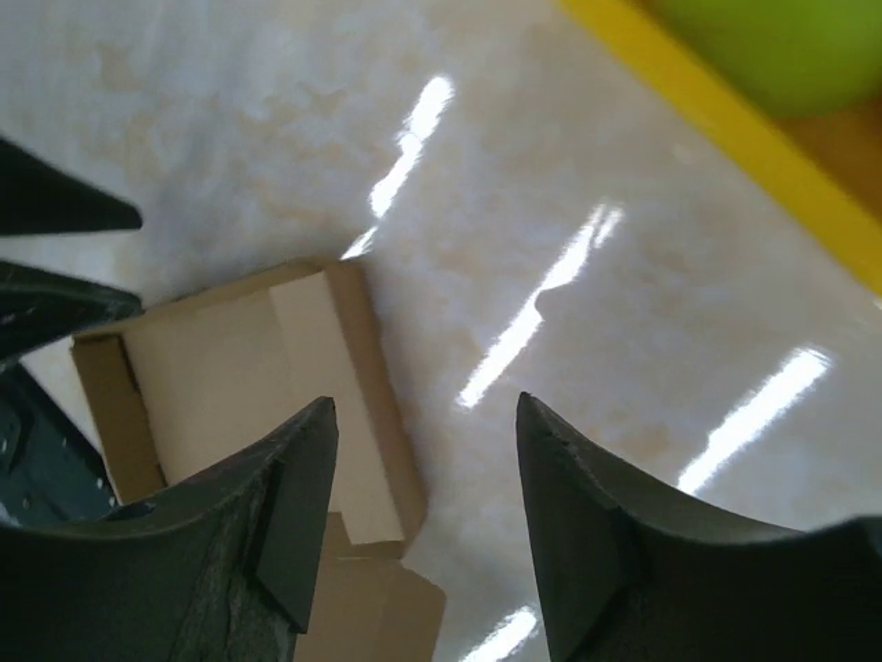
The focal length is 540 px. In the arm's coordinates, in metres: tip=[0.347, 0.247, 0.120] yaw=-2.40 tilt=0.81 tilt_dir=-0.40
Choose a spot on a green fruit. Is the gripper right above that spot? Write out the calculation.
Green fruit: at (801, 55)
Spot straight below the gripper: (520, 350)
Offset right in the image ≈ 0.087 m
Offset up in the image ≈ 0.092 m
Image right, in the arm's axes = (cos(yaw), sin(yaw)) = (cos(-2.40), sin(-2.40)) = (-0.737, -0.675)
Image up, in the arm's axes = (-sin(yaw), cos(yaw)) = (0.675, -0.737)
Move = offset right × image right + offset up × image up = 0.087 × (-0.737, -0.675) + 0.092 × (0.675, -0.737) = (-0.002, -0.127) m
New position = tip + move = (0.347, 0.247) + (-0.002, -0.127) = (0.345, 0.120) m
Distance to move = √((-0.002)² + (-0.127)²) = 0.127 m
Lined up (within 0.02 m)? 0.127 ≥ 0.02, so no
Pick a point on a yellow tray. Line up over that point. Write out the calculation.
Yellow tray: at (819, 164)
Spot straight below the gripper: (520, 350)
Offset right in the image ≈ 0.092 m
Offset up in the image ≈ 0.065 m
Image right, in the arm's axes = (cos(yaw), sin(yaw)) = (cos(-2.40), sin(-2.40)) = (-0.737, -0.675)
Image up, in the arm's axes = (-sin(yaw), cos(yaw)) = (0.675, -0.737)
Move = offset right × image right + offset up × image up = 0.092 × (-0.737, -0.675) + 0.065 × (0.675, -0.737) = (-0.024, -0.110) m
New position = tip + move = (0.347, 0.247) + (-0.024, -0.110) = (0.323, 0.137) m
Distance to move = √((-0.024)² + (-0.110)²) = 0.113 m
Already lined up (within 0.02 m)? 0.113 ≥ 0.02, so no
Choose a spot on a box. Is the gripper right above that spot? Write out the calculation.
Box: at (188, 379)
Spot straight below the gripper: (520, 350)
Offset right in the image ≈ -0.212 m
Offset up in the image ≈ -0.038 m
Image right, in the arm's axes = (cos(yaw), sin(yaw)) = (cos(-2.40), sin(-2.40)) = (-0.737, -0.675)
Image up, in the arm's axes = (-sin(yaw), cos(yaw)) = (0.675, -0.737)
Move = offset right × image right + offset up × image up = -0.212 × (-0.737, -0.675) + (-0.038) × (0.675, -0.737) = (0.131, 0.171) m
New position = tip + move = (0.347, 0.247) + (0.131, 0.171) = (0.478, 0.418) m
Distance to move = √(0.131² + 0.171²) = 0.215 m
Lined up (within 0.02 m)? 0.215 ≥ 0.02, so no
